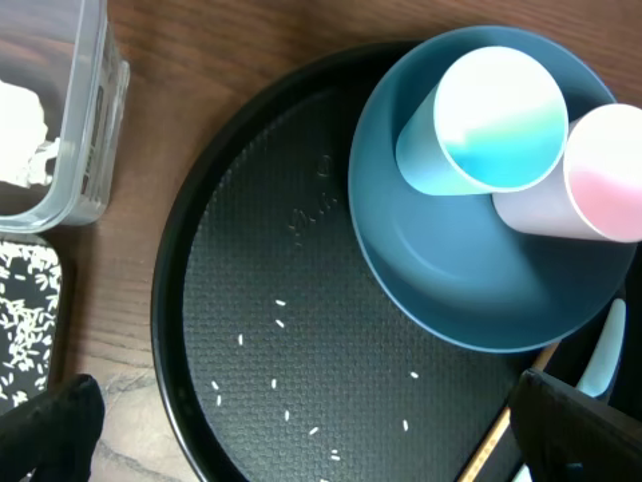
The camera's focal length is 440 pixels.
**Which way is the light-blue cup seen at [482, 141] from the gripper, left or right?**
right

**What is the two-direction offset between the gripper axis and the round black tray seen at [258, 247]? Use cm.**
3.2 centimeters left, 5.6 centimeters down

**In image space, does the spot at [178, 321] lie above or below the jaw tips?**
above

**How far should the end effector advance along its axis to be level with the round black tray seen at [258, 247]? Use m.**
around 0.182 meters

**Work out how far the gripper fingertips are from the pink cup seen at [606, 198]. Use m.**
around 0.223 meters

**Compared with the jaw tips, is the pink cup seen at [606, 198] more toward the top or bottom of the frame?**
top

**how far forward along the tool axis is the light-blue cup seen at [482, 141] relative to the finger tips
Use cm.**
around 19.3 centimeters

